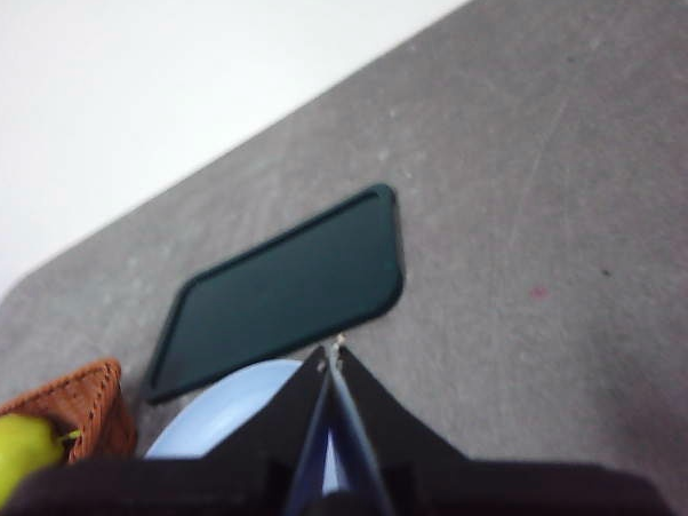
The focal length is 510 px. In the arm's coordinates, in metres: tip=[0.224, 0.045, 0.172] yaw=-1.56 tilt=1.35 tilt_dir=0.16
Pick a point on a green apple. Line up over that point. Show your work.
Green apple: pixel (14, 444)
Where the gripper would land: below the picture
Offset right in the picture ~ -0.367 m
Offset up in the picture ~ 0.168 m
Picture right, in the arm's axes = (cos(yaw), sin(yaw)) = (cos(-1.56), sin(-1.56)) = (0.011, -1.000)
Picture up, in the arm's axes = (-sin(yaw), cos(yaw)) = (1.000, 0.011)
Move = offset right * picture right + offset up * picture up = -0.367 * (0.011, -1.000) + 0.168 * (1.000, 0.011) = (0.164, 0.369) m
Goal = tip + move = (0.224, 0.045) + (0.164, 0.369) = (0.388, 0.414) m
Distance to move = sqrt(0.164**2 + 0.369**2) = 0.404 m
Lined up to begin with (within 0.02 m)? 0.404 >= 0.02, so no
